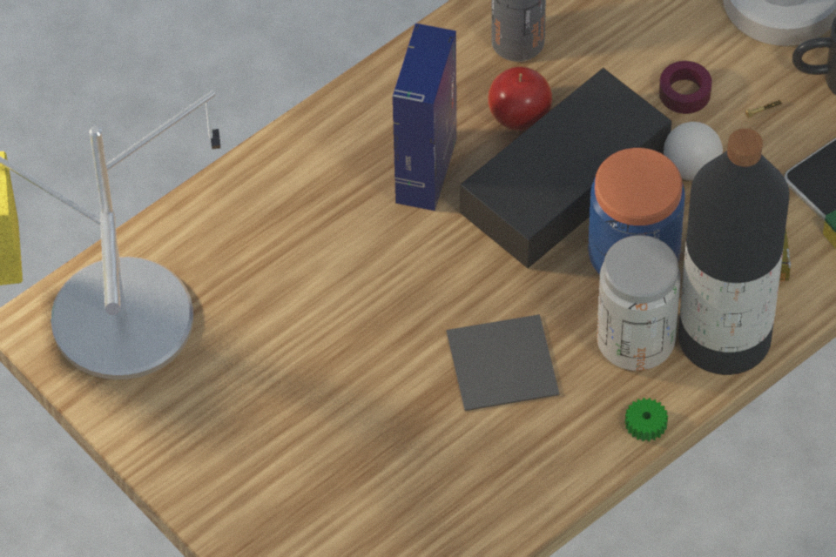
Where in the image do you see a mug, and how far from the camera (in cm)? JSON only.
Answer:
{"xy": [819, 68], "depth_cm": 360.2}

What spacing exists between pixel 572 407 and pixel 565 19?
45.6 cm

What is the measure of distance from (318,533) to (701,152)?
534mm

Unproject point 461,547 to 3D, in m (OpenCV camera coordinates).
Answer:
(0.039, 0.245, 3.333)

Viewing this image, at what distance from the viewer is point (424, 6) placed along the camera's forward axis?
4.624 meters

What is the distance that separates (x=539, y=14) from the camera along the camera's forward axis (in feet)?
11.763

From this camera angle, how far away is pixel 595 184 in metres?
3.417

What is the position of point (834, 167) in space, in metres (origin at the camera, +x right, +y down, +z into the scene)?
(0.404, -0.108, 3.553)

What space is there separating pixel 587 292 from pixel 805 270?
0.690 ft

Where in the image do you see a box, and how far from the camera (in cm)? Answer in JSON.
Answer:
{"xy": [425, 116], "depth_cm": 341.4}

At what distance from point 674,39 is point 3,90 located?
1189 mm

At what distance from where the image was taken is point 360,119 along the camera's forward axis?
3602mm

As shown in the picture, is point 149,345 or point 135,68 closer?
point 149,345

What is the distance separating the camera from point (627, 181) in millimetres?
3412

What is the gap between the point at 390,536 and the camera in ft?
10.958

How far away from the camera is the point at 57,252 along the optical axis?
442.2cm

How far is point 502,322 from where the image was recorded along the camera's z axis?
3.464 metres

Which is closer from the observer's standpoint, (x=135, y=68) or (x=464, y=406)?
(x=464, y=406)
